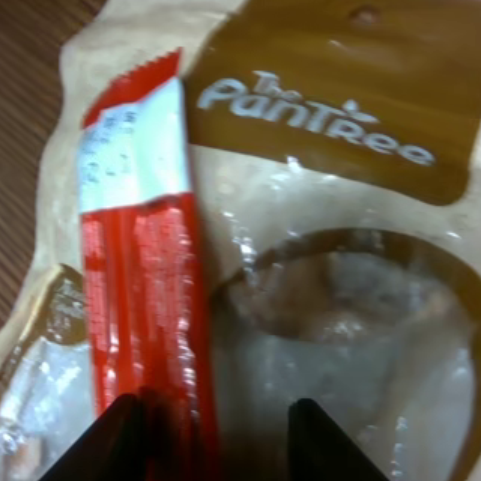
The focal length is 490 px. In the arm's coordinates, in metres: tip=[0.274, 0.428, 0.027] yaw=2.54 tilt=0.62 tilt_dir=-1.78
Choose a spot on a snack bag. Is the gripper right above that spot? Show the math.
Snack bag: pixel (448, 146)
Where the gripper would land: (221, 421)
Offset right in the image ≈ 0.045 m
Offset up in the image ≈ 0.056 m
Image right, in the arm's axes = (cos(yaw), sin(yaw)) = (cos(2.54), sin(2.54)) = (-0.824, 0.566)
Image up, in the arm's axes = (-sin(yaw), cos(yaw)) = (-0.566, -0.824)
Move = offset right × image right + offset up × image up = 0.045 × (-0.824, 0.566) + 0.056 × (-0.566, -0.824) = (-0.069, -0.021) m
Goal = tip + move = (0.274, 0.428) + (-0.069, -0.021) = (0.205, 0.407) m
Length of the move = √((-0.069)² + (-0.021)²) = 0.072 m
Lined up (within 0.02 m)? 0.072 ≥ 0.02, so no
